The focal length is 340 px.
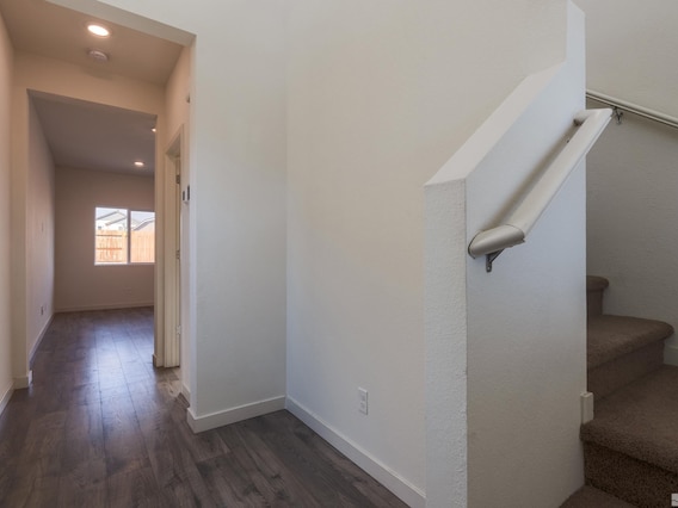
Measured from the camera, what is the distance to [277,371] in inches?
99.0

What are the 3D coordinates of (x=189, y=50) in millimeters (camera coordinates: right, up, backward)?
(-1080, 1467, -2483)

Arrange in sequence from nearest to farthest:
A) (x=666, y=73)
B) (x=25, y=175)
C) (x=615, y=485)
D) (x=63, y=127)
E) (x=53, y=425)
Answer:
(x=615, y=485) < (x=666, y=73) < (x=53, y=425) < (x=25, y=175) < (x=63, y=127)

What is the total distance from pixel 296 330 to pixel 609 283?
1933 mm

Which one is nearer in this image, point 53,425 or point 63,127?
point 53,425

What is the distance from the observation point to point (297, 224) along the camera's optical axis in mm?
2436

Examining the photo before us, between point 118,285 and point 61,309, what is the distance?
103 cm

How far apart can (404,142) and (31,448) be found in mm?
2716

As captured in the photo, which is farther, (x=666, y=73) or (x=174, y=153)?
(x=174, y=153)

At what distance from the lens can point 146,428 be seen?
224 cm

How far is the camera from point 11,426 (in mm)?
2292

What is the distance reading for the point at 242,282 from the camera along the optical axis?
7.81ft

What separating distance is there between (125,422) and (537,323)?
8.53ft

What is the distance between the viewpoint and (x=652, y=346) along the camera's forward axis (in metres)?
1.55

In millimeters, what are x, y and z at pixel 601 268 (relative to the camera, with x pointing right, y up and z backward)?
(1492, -86, -1943)

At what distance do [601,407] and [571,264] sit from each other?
55 cm

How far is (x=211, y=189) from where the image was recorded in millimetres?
2258

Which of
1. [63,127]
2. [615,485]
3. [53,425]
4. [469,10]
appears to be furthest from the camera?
[63,127]

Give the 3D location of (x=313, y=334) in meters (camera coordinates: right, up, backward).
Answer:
(-0.17, -0.53, -2.27)

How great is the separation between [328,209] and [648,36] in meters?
1.86

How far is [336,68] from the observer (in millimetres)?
2040

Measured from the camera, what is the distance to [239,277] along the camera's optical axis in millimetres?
2368

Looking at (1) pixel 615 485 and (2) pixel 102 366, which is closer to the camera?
(1) pixel 615 485
